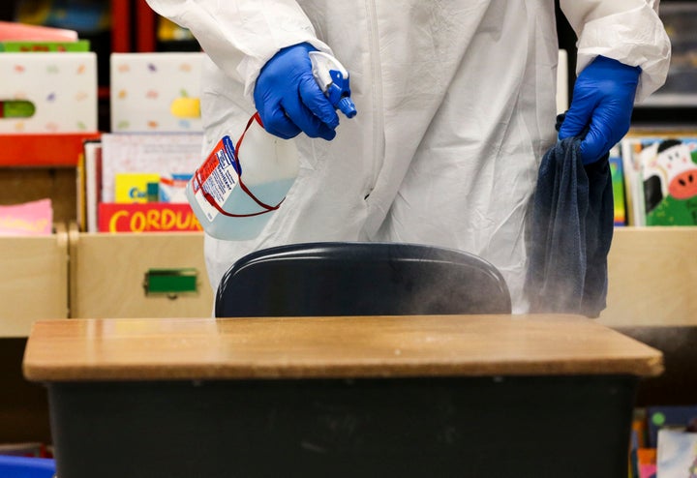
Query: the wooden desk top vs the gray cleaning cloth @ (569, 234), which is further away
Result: gray cleaning cloth
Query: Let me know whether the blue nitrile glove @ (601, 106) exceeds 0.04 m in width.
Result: yep
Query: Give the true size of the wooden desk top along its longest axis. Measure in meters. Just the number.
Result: 0.61
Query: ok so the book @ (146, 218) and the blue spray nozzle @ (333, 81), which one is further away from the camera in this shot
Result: book
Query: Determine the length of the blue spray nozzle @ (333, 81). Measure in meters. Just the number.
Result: 0.09
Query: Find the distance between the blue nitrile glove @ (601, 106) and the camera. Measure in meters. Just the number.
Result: 1.98
